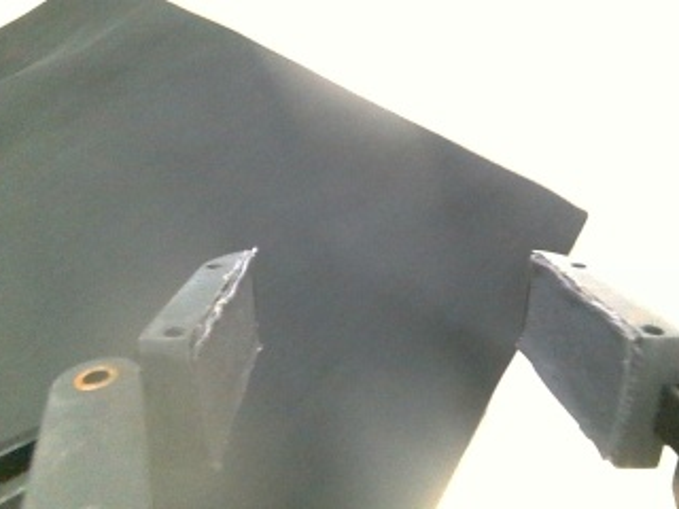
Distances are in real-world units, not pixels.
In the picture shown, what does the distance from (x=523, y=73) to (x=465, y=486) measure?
171mm

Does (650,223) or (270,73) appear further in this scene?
(270,73)

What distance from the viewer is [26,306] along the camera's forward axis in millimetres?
191

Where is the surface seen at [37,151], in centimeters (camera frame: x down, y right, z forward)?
(-5.1, -15.0, 23.1)

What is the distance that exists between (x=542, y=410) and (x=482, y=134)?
0.11 m

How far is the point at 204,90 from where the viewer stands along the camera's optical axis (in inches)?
9.37

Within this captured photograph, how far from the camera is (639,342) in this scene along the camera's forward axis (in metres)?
0.07

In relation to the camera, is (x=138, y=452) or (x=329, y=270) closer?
(x=138, y=452)

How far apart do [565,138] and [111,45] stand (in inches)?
9.18

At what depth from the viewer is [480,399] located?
0.503 ft

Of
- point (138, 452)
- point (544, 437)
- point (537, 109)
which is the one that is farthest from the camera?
point (537, 109)

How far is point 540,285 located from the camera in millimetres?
97

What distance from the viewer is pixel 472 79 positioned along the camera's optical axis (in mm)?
206

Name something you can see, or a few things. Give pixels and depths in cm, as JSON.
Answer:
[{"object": "cloth", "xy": [168, 160], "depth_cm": 22.4}]

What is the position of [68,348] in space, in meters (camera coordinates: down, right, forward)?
(0.036, -0.103, 0.178)

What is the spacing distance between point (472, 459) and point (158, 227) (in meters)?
0.16

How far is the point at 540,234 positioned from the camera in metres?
0.17

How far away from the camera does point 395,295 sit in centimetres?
17.6
